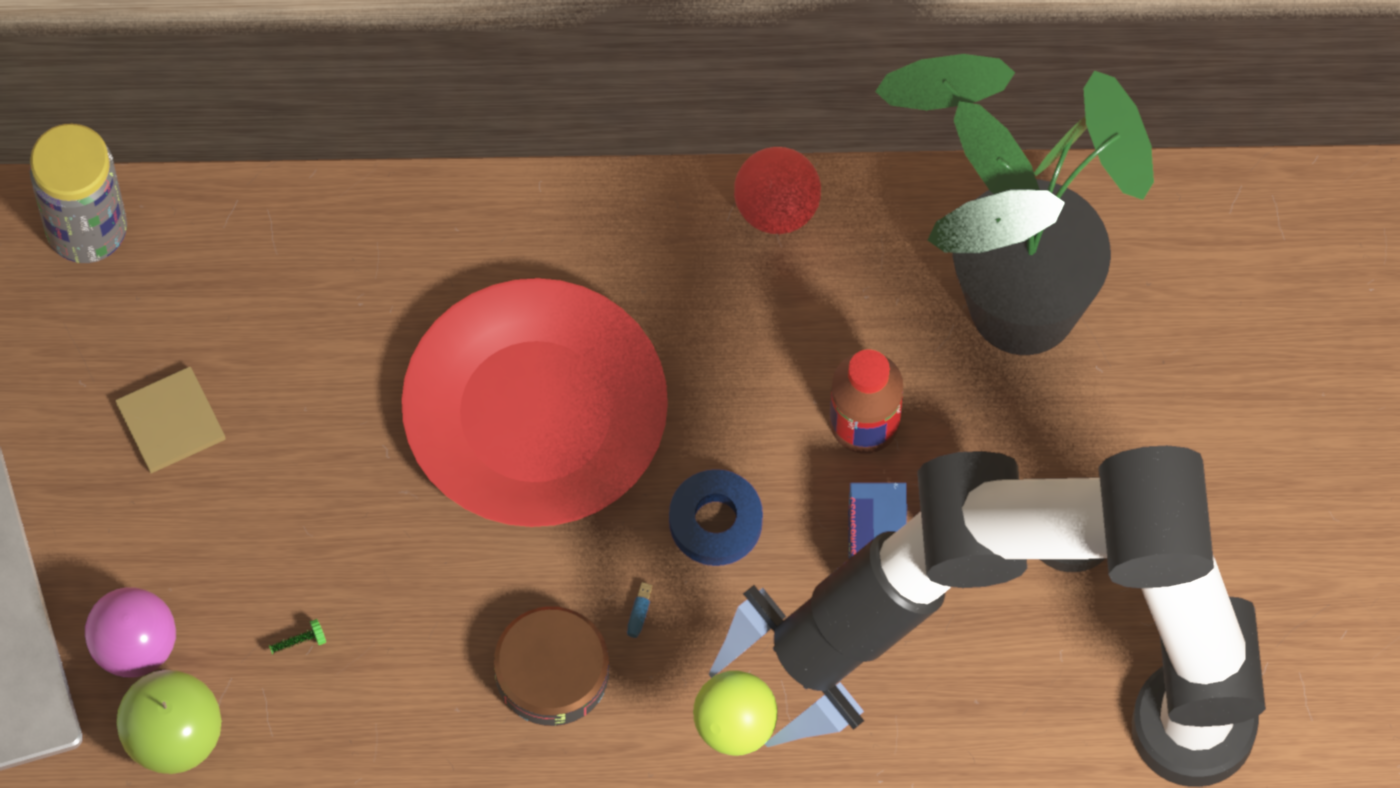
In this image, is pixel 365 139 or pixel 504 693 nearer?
pixel 504 693

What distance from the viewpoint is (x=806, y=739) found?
4307 mm

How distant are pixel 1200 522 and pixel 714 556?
598mm

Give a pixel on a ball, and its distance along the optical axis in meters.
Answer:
[130,632], 4.266 meters

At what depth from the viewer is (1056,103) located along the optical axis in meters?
4.890

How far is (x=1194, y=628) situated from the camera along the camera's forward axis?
400.2cm

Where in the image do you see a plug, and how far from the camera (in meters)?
[639,611], 4.328 meters

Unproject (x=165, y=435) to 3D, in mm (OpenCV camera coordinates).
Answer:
(-404, 31, 4382)

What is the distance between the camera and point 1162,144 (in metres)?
4.976

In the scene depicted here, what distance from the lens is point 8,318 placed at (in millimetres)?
4425

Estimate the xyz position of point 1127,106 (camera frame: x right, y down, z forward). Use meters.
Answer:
(0.313, -0.210, 4.234)

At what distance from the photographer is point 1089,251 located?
14.212 ft

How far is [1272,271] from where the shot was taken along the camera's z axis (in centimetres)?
444.2

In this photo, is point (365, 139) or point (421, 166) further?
point (365, 139)

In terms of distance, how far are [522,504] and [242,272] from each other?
11.47 inches

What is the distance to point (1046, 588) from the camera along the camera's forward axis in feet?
14.270

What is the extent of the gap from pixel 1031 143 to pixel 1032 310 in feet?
2.208

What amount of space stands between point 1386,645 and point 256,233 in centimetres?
91.7
